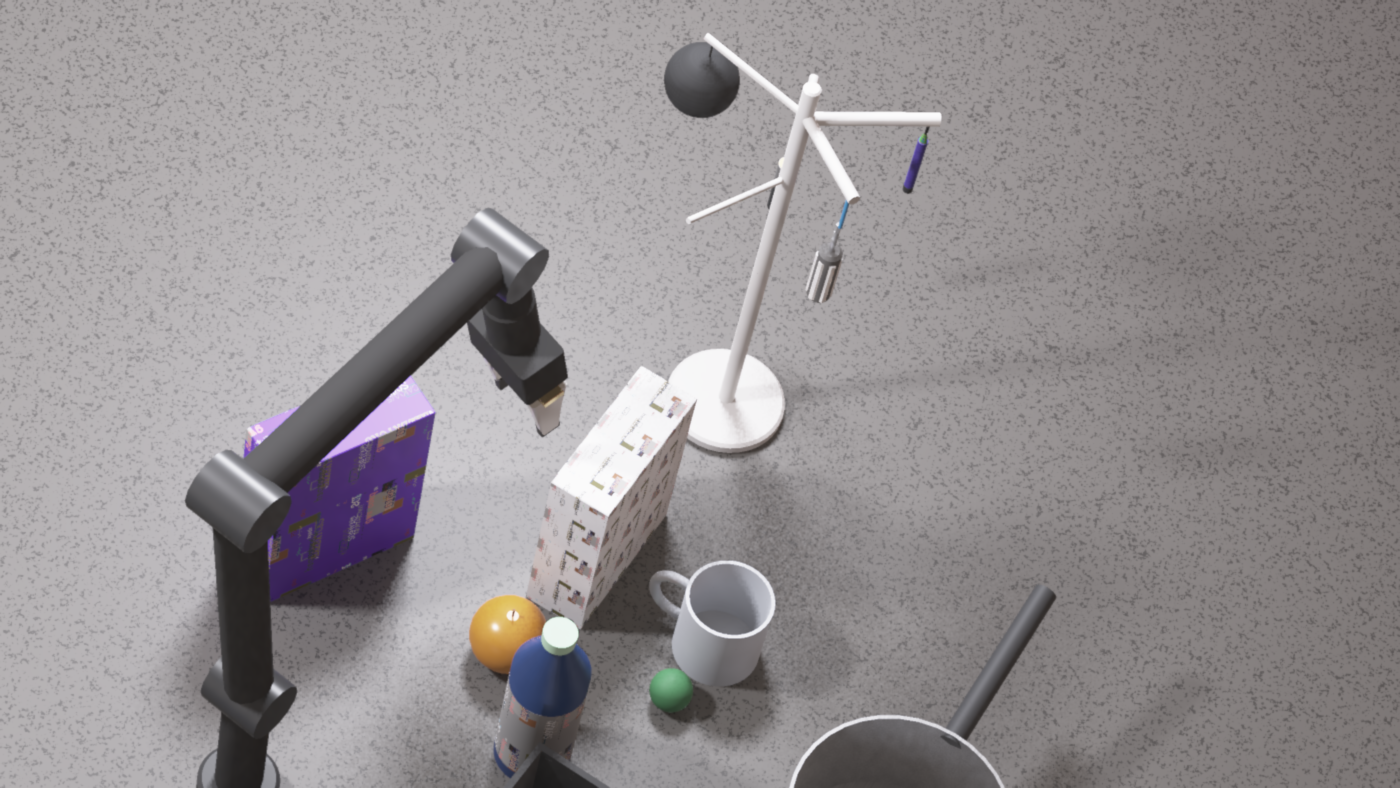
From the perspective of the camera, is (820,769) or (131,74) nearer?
(820,769)

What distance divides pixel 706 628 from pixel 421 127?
668 mm

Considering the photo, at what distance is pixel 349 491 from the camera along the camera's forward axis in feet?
11.64

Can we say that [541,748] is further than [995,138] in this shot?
No

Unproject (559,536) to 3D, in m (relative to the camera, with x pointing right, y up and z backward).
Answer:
(-0.125, -0.127, -3.572)

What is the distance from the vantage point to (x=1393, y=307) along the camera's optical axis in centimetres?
402.0

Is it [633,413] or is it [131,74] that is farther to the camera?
[131,74]

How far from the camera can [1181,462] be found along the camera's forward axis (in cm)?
387.3

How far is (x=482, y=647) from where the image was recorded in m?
3.59

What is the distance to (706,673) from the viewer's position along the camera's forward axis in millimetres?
3638

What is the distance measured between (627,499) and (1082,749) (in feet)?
1.62

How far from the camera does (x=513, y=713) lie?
11.444 feet

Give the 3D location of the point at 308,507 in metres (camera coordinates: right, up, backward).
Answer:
(-0.345, -0.100, -3.529)

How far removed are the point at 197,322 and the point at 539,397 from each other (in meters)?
0.51

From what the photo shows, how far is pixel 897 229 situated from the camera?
3.98 metres

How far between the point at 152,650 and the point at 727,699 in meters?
0.52

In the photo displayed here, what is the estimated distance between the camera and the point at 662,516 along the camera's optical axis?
12.257 feet
